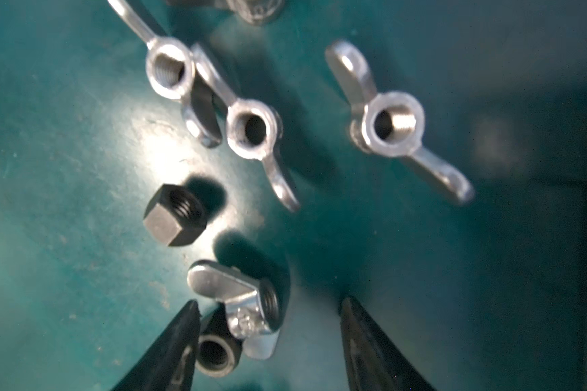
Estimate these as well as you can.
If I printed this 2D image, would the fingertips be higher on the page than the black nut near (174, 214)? No.
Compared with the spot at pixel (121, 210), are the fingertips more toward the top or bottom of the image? The fingertips are closer to the bottom edge than the spot at pixel (121, 210).
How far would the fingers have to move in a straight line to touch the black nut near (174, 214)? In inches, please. Around 2.2 inches, I'd say.
